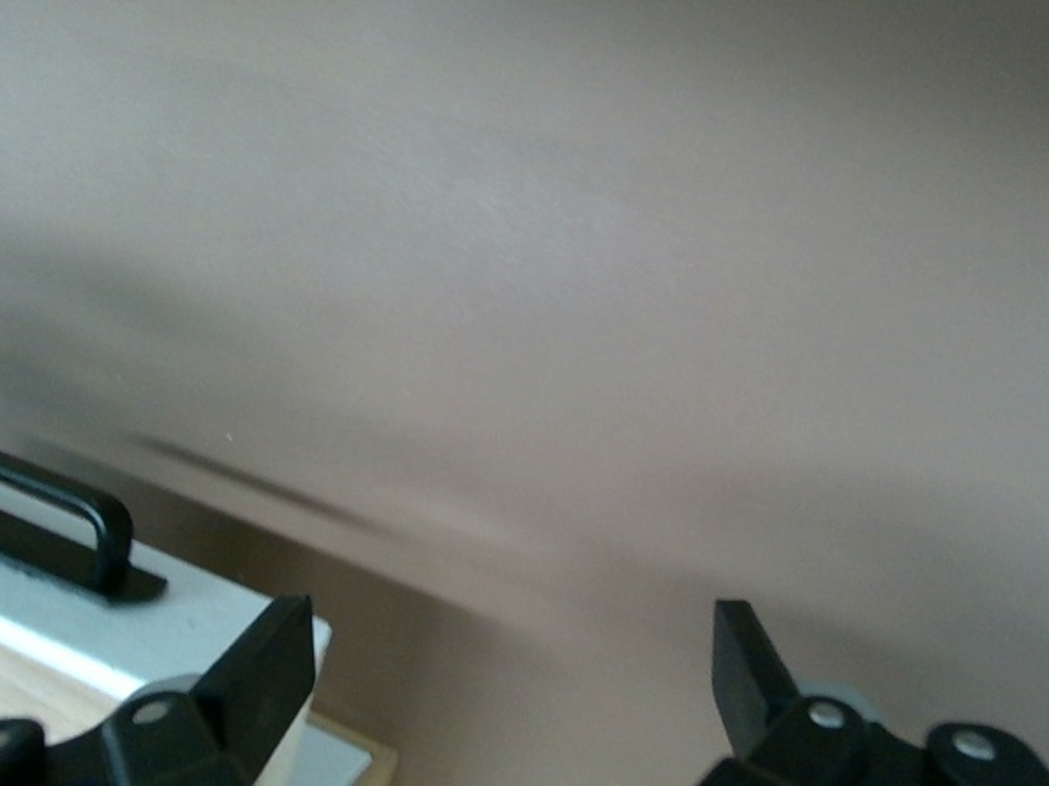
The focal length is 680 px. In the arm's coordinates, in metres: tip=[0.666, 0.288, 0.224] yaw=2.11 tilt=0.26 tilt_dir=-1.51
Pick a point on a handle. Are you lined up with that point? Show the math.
Handle: pixel (111, 522)
Where the gripper would land: (634, 471)
Offset right in the picture ≈ -0.188 m
Offset up in the picture ≈ 0.001 m
Picture right, in the arm's axes = (cos(yaw), sin(yaw)) = (cos(2.11), sin(2.11)) = (-0.513, 0.858)
Picture up, in the arm's axes = (-sin(yaw), cos(yaw)) = (-0.858, -0.513)
Move = offset right × picture right + offset up × picture up = -0.188 × (-0.513, 0.858) + 0.001 × (-0.858, -0.513) = (0.096, -0.162) m
Goal = tip + move = (0.666, 0.288) + (0.096, -0.162) = (0.762, 0.126) m
Distance to move = √(0.096² + (-0.162)²) = 0.188 m
Lined up (within 0.02 m)? 0.188 ≥ 0.02, so no
